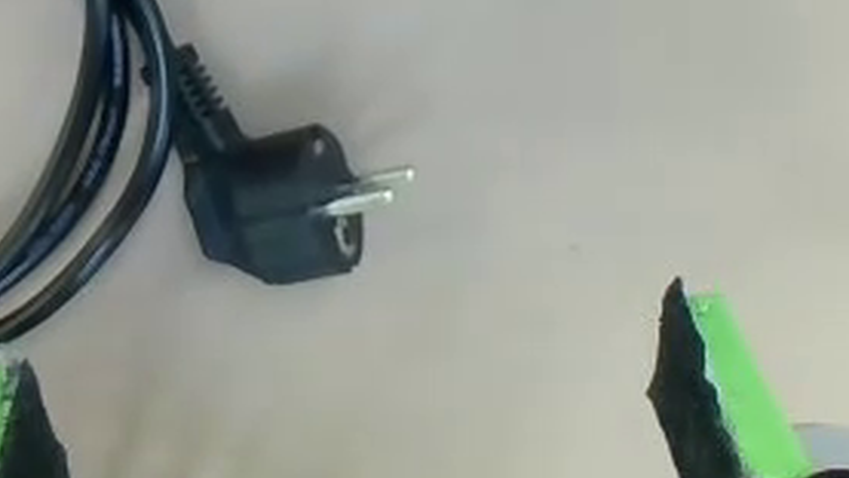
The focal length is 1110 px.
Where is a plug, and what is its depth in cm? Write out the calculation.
Position in the image: (280, 203)
Opposite edges: (177, 140), (362, 244)
Size in the image = √((362 - 177)² + (244 - 140)²) = 212 px
Actual size ≈ 5.3 cm
Depth = focal length × actual size / size in the image = 1110 × 5.3 / 212 = 27.8 cm
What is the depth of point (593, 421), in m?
0.309
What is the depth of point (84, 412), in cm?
29.9
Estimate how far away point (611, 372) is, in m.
0.306
